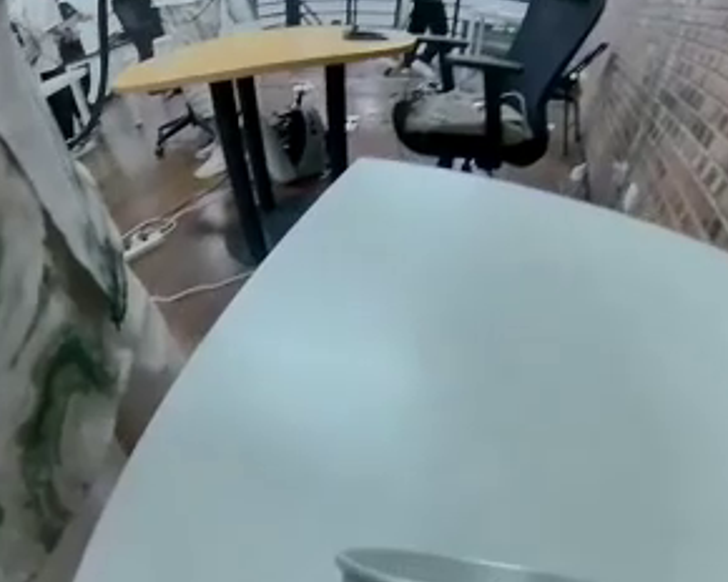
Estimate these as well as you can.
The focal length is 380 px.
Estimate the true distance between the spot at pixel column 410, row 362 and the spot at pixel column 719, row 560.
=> I'd say 0.193 meters.
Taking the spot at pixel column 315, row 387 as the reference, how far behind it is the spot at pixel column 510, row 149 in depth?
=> 1.130 meters behind.
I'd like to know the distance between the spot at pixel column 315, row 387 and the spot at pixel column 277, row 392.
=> It's about 0.020 meters.
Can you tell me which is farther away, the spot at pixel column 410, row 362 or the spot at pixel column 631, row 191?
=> The spot at pixel column 631, row 191 is farther.
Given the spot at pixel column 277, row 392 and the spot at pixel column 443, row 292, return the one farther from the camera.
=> My answer is the spot at pixel column 443, row 292.
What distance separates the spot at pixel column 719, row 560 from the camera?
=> 0.093 meters.
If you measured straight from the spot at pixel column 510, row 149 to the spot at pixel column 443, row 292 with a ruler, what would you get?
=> Somewhere around 1.283 meters.
